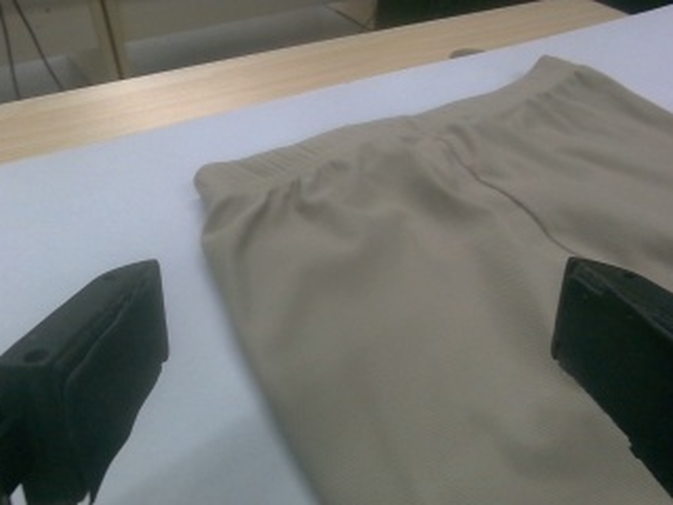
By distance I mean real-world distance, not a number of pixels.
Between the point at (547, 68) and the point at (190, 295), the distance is 11.0 in.
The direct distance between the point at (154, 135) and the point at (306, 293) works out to 5.1 in.
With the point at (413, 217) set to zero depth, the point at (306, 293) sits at -1.3 in.
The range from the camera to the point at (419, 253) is 7.3 in.
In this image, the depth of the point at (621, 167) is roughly 9.8 in.
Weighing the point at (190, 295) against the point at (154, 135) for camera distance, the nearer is the point at (190, 295).
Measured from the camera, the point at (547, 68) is 12.2 in away.
